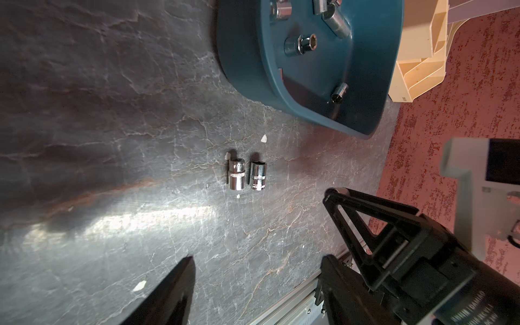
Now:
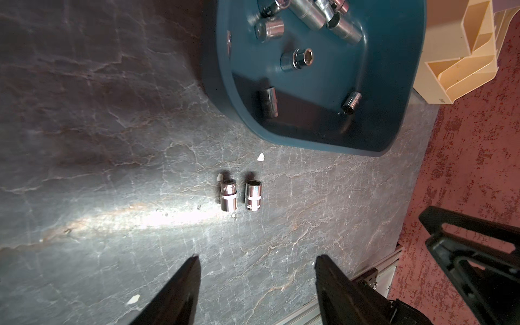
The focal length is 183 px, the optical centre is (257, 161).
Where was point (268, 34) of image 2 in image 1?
[278, 14]
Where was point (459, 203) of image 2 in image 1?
[415, 189]
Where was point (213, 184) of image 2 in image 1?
[221, 163]
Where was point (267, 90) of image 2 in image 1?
hidden
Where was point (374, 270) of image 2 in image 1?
[350, 253]
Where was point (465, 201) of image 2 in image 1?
[420, 187]
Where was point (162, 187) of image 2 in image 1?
[173, 163]
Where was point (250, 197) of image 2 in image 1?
[256, 177]
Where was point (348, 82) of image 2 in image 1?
[336, 73]
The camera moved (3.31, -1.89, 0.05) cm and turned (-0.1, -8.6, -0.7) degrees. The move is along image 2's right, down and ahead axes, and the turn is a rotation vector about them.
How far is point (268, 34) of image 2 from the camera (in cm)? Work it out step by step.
Match in image 1: (278, 14)
Lens distortion: small, but non-square pixels can throw off triangulation
Estimated depth ≈ 15.0 cm
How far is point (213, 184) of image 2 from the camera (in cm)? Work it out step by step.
Match in image 1: (221, 163)
Lens distortion: small
With the camera's turn undone = (221, 163) rotated by (0.1, 8.6, 0.7) degrees = (249, 162)
Shift in x = 249 − 213 = 36 px
Pixels from centre = 249 − 257 = -8 px
Depth = (focal length × move right − pixels from centre × move ahead) ÷ shift = (183 × 3.31 − (-8) × 0.05) ÷ 36 = (605.73 − (-0.4)) ÷ 36 = 606.13 ÷ 36 = 16.8 cm
